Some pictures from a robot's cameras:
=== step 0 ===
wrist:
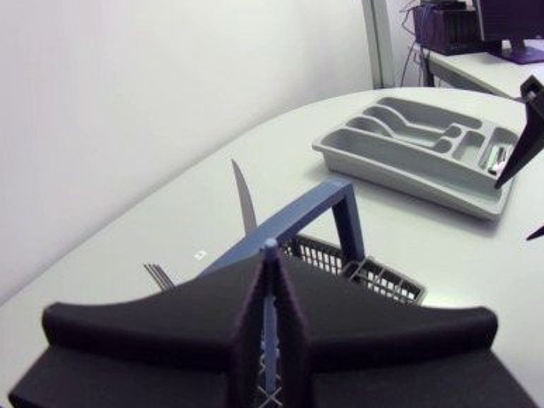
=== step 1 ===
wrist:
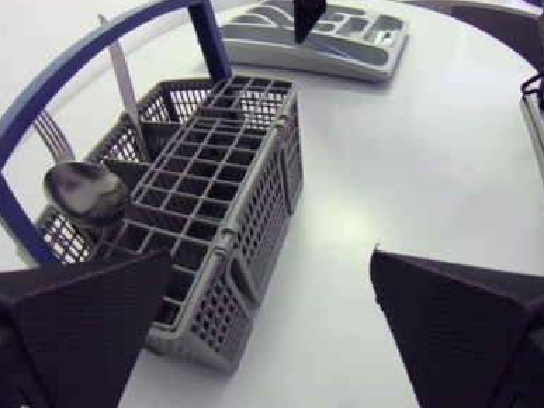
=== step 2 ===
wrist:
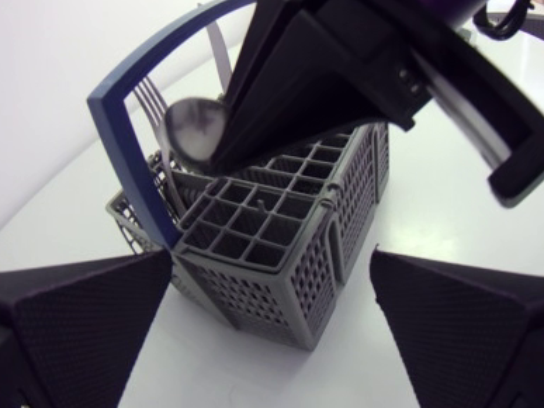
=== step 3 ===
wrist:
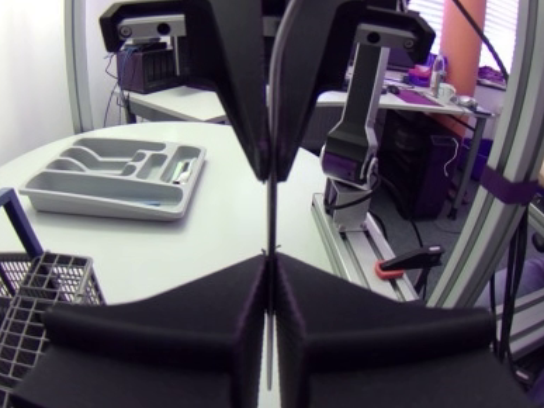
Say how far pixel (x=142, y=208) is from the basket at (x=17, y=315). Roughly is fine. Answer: The distance is about 0.32 m.
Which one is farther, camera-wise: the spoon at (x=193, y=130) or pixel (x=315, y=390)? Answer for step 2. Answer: My answer is pixel (x=315, y=390).
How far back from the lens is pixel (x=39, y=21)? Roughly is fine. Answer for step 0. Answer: 0.40 m.
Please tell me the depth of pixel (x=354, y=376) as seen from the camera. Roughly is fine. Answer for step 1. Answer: Close to 0.21 m.
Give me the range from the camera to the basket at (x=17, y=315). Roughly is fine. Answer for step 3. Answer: I'd estimate 0.21 m.
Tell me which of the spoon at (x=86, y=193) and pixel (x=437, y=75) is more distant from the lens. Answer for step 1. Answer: It's pixel (x=437, y=75).
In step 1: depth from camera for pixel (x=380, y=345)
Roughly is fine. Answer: I'd say 0.22 m.
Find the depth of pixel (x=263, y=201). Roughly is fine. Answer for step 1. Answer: 0.21 m or so.
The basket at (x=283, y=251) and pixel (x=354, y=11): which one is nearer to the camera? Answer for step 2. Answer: pixel (x=354, y=11)
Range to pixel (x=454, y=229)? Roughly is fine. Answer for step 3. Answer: Roughly 1.76 m from the viewpoint.
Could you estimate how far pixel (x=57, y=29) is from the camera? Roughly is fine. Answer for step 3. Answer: 0.94 m from the camera.
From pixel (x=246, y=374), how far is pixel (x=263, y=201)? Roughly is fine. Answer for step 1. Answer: The distance is about 0.14 m.
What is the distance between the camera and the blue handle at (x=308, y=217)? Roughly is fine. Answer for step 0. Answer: Looks like 0.19 m.
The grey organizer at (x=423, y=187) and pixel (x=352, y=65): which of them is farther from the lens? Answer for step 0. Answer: I'd go with pixel (x=352, y=65).
